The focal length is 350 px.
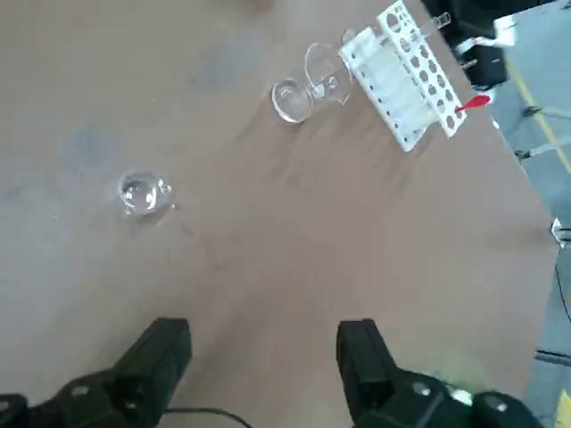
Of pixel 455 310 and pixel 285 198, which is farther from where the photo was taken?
pixel 455 310

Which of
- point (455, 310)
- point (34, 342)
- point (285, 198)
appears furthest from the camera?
point (455, 310)

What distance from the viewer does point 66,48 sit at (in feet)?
1.242

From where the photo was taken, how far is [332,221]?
53.3 centimetres

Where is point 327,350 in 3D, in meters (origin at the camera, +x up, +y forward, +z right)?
(-0.193, 0.499, 0.057)

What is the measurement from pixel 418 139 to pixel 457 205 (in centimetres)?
16.0

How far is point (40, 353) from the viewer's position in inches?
13.06

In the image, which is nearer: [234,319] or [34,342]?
[34,342]

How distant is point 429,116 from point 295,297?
1.211 feet

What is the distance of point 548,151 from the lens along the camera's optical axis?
2526 millimetres

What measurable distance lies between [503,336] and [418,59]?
1.939 ft

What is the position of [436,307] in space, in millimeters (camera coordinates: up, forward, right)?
(-164, 629, 272)

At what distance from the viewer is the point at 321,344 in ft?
1.623

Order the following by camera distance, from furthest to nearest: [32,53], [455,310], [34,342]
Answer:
[455,310] → [32,53] → [34,342]

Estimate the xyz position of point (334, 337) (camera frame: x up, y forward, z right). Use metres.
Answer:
(-0.177, 0.507, 0.067)

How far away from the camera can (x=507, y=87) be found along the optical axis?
2.426 meters

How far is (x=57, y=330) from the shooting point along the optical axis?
341 mm

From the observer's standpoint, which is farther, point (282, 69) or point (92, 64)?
point (282, 69)

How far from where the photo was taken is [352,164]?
571 millimetres

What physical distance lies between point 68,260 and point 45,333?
73mm

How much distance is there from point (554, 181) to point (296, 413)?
2971mm

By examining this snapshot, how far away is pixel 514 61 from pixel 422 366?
2683 mm

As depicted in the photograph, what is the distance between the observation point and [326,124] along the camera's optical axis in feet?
1.819
